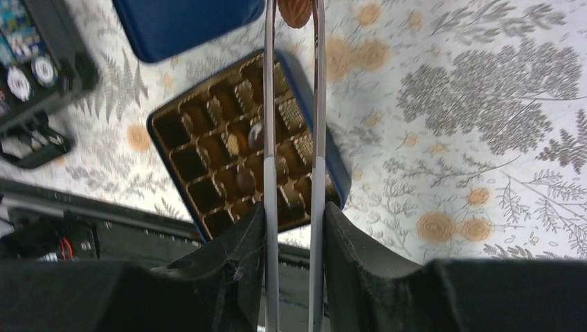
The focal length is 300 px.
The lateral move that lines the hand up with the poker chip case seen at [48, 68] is 31.3cm to the left.
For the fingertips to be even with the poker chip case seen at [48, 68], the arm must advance 25.6cm.
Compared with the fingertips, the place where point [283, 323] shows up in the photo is lower.
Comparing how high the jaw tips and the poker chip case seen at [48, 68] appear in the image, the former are lower.
